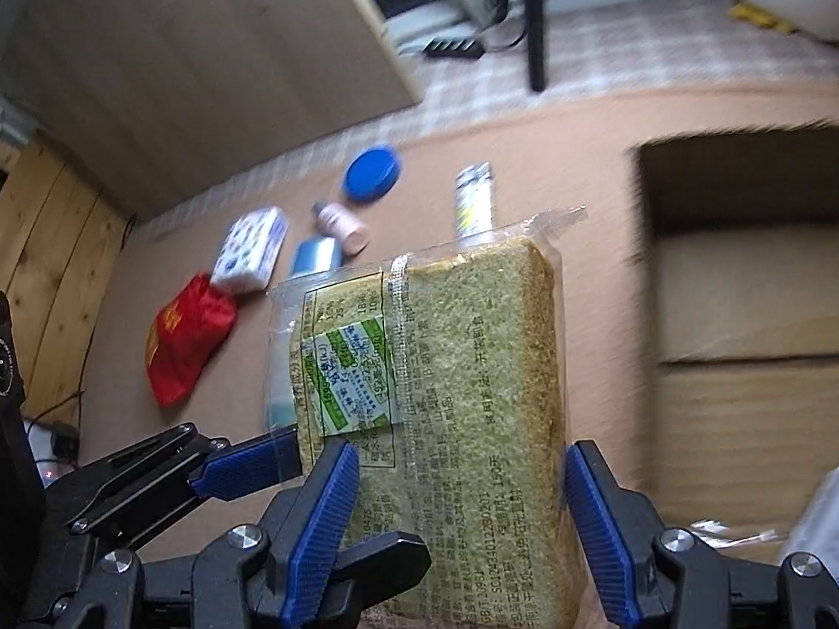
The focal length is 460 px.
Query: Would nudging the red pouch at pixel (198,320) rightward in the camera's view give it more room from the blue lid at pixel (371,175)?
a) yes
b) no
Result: b) no
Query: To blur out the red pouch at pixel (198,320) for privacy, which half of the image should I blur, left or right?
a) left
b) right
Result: a) left
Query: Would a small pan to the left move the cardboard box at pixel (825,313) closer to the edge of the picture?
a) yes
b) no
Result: a) yes
